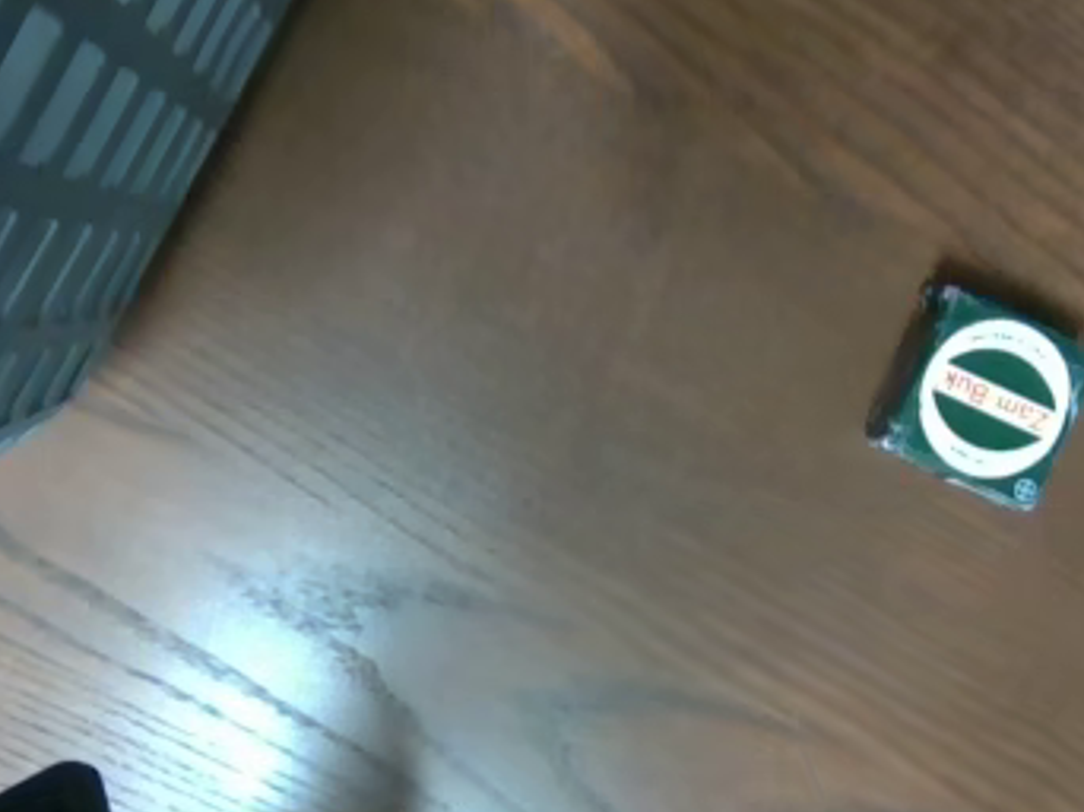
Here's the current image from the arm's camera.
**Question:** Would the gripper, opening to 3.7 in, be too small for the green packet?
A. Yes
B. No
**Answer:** B

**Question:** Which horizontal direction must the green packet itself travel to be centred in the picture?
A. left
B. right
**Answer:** A

